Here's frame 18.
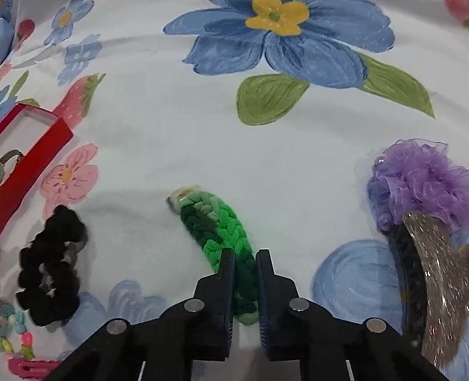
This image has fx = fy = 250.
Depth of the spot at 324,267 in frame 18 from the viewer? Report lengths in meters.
Around 0.129 m.
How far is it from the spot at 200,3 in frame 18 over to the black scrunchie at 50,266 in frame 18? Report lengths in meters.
The distance is about 0.359 m.
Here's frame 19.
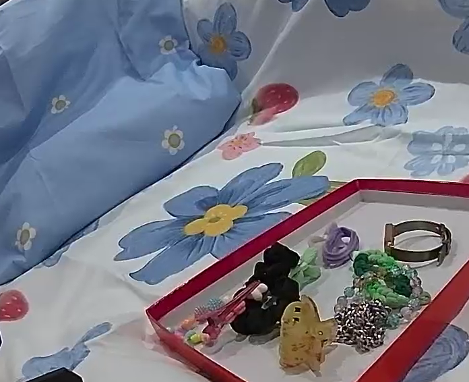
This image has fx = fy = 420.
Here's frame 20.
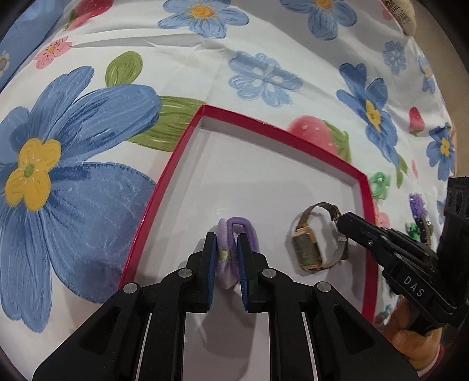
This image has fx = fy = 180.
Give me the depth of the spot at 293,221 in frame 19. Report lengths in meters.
Looks like 0.424 m.
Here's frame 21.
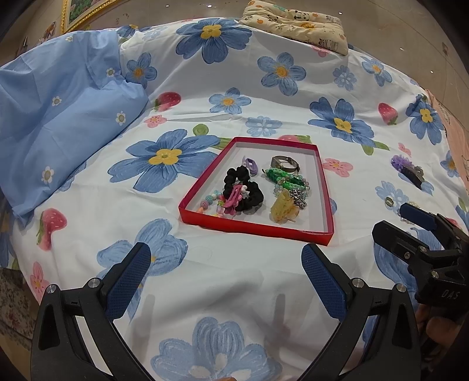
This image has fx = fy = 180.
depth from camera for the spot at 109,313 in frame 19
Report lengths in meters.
Approximately 0.391 m.
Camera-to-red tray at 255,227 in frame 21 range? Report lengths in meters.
I'd say 0.214 m.
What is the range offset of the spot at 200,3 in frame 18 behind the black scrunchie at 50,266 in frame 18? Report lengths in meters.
Looks like 0.155 m.
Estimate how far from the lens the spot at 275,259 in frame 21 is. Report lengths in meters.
0.155 m from the camera.
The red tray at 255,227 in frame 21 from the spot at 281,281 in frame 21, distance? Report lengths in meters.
Straight line: 0.087 m.
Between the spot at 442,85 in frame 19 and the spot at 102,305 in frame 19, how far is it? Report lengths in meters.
They're about 0.544 m apart.
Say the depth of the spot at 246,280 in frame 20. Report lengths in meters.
That's 0.076 m.
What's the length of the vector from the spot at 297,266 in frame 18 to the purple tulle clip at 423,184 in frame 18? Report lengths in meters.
Just about 0.090 m.
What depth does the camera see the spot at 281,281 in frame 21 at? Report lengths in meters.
0.134 m from the camera.
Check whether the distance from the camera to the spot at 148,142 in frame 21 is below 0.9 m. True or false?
true
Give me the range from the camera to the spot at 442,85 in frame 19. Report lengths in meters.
Close to 0.558 m.
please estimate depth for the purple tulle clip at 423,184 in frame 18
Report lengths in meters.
0.120 m.
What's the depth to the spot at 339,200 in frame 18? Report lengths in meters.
Somewhere near 0.150 m.
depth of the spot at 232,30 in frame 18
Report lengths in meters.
Approximately 0.256 m.
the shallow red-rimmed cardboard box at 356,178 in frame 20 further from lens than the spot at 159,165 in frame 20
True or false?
true
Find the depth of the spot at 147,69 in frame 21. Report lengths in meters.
Roughly 0.559 m.
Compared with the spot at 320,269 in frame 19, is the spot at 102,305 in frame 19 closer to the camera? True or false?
false
